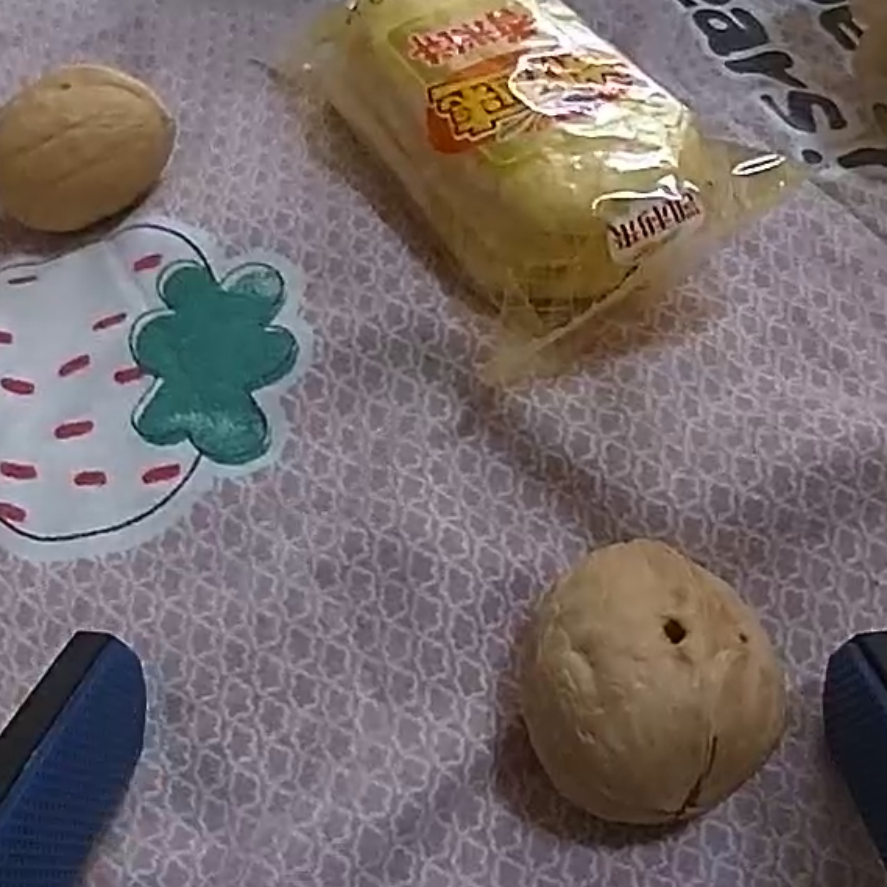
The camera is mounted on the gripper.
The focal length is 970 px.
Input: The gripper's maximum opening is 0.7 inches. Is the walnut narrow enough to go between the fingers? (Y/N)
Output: N
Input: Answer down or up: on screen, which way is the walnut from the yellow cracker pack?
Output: down
